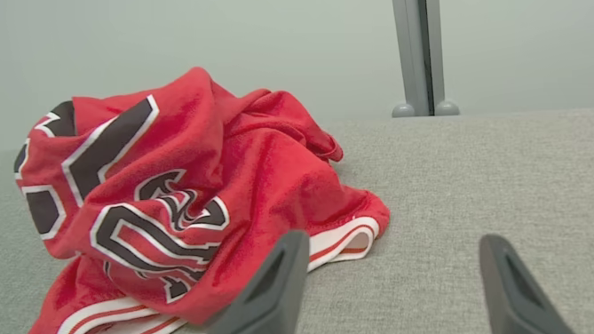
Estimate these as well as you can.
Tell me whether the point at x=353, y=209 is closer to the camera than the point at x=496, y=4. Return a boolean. True
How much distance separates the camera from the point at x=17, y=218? 40.8 cm
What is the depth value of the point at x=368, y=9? 63.9 cm
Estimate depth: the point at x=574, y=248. 20.5 cm
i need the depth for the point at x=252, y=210 23.1 cm
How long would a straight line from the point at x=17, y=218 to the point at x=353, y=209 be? 30.1 cm
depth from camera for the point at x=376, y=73 68.6 cm
